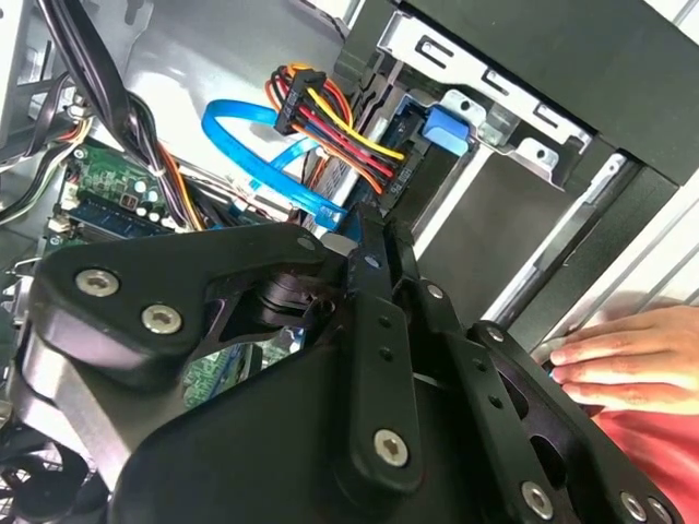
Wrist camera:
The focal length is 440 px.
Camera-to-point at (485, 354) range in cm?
9.6 cm.
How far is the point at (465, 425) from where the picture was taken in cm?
It's 7.9 cm away.
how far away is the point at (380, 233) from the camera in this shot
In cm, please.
About 14.1 cm from the camera.
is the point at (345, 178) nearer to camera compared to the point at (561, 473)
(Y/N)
N
